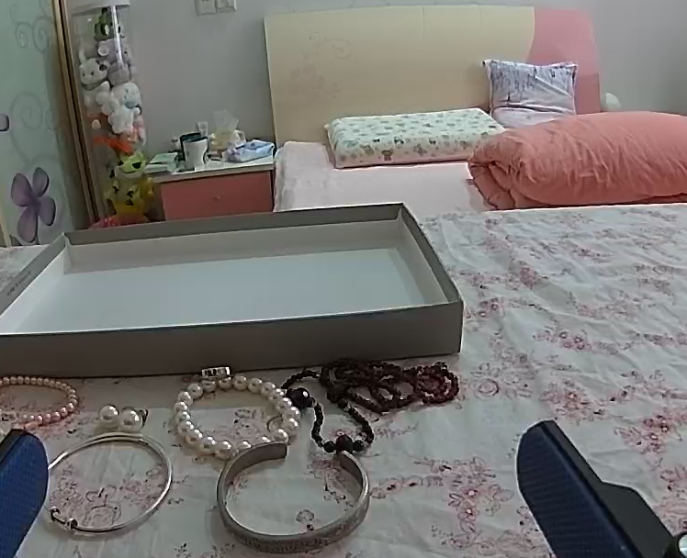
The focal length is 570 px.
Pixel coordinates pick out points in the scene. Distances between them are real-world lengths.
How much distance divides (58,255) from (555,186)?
1.090m

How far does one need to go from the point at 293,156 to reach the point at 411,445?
1944 mm

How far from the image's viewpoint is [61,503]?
229mm

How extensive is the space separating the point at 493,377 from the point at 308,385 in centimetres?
10.6

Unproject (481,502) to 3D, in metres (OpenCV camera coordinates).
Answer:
(0.062, 0.096, 0.228)

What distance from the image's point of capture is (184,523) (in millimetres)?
223

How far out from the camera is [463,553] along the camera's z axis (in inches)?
8.02

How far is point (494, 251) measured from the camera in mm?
477

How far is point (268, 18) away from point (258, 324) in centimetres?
213.5

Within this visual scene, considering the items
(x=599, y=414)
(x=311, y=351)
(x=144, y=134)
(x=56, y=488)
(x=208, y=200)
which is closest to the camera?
(x=56, y=488)

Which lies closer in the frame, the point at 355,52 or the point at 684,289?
the point at 684,289

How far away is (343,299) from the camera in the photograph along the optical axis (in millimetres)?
412

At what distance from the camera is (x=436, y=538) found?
0.212 m

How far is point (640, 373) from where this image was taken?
0.301 meters

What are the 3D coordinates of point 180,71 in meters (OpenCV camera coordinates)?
(-0.680, -0.888, 2.230)

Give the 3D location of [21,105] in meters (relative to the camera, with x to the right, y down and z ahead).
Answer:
(-1.146, -0.630, 1.735)

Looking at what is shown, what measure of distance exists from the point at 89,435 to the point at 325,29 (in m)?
2.190

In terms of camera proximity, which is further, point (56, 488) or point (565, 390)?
point (565, 390)

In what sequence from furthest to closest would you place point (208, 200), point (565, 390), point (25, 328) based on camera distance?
point (208, 200) > point (25, 328) > point (565, 390)

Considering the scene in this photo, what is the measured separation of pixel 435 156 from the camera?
194.5cm

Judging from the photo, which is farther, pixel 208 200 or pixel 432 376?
pixel 208 200

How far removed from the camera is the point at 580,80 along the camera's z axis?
2.279m

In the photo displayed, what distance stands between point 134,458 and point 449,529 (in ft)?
0.512
